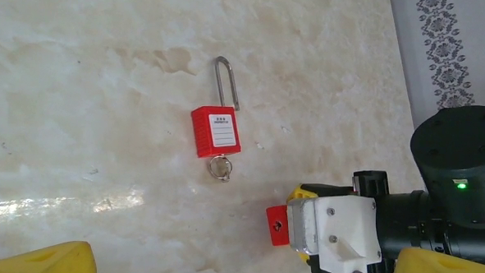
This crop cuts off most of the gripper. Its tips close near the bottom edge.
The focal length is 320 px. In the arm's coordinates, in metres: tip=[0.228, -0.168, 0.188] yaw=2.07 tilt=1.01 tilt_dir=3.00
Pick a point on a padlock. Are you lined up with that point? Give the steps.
Padlock: pixel (214, 126)
Spot straight below the gripper: (65, 247)
Gap right in the picture ≈ 0.103 m
Gap up in the picture ≈ 0.106 m
Picture right, in the arm's axes = (cos(yaw), sin(yaw)) = (cos(2.07), sin(2.07)) = (-0.479, 0.878)
Picture up, in the arm's axes = (-sin(yaw), cos(yaw)) = (-0.878, -0.479)
Move = gap right · picture right + gap up · picture up = 0.103 · (-0.479, 0.878) + 0.106 · (-0.878, -0.479) = (-0.142, 0.040) m
Goal = tip + move = (0.228, -0.168) + (-0.142, 0.040) = (0.086, -0.128) m
Length of the move = √((-0.142)² + 0.040²) = 0.148 m
Lined up (within 0.02 m)? 0.148 ≥ 0.02, so no
